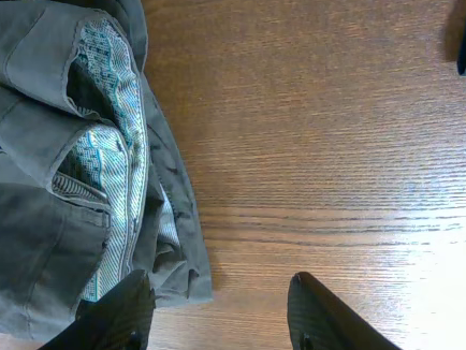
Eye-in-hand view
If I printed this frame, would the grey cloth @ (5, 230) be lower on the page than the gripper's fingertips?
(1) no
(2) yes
1
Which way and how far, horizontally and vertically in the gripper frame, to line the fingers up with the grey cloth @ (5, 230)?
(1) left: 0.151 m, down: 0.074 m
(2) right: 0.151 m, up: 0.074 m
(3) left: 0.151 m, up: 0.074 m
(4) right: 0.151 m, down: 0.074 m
1
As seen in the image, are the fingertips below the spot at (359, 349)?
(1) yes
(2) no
2
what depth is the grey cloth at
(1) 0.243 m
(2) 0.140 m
1
